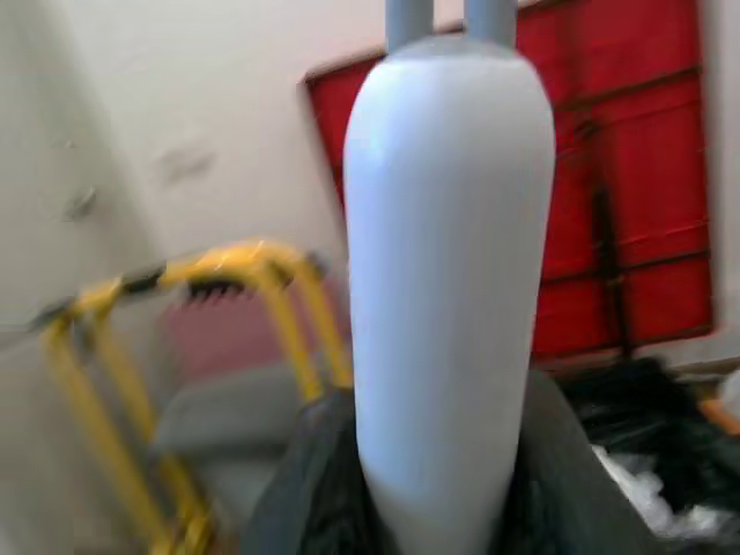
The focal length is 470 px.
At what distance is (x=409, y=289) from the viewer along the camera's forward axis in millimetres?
63

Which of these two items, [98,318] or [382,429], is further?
[98,318]

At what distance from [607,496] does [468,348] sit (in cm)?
2.6

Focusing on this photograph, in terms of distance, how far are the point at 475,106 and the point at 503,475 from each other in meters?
0.05

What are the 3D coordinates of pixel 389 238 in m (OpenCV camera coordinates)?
(0.002, -0.004, 0.062)

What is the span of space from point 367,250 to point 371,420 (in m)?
0.02

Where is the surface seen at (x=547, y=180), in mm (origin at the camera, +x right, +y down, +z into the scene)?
(24, -12, 63)

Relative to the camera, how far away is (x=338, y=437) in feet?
0.21

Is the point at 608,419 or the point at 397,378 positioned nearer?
the point at 397,378

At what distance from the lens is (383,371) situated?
0.07 m

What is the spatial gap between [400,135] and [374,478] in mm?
47

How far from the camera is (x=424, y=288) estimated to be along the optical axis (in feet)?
0.20

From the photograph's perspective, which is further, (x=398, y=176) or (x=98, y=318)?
(x=98, y=318)

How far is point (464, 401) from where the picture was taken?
63 mm

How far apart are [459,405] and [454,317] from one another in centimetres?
1.2

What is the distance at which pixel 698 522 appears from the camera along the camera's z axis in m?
0.73

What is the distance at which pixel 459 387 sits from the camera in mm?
63

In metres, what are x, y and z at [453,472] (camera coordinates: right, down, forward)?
(0.011, 0.028, 0.064)

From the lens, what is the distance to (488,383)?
6.4 centimetres

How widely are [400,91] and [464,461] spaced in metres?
0.05

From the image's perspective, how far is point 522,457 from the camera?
0.07m
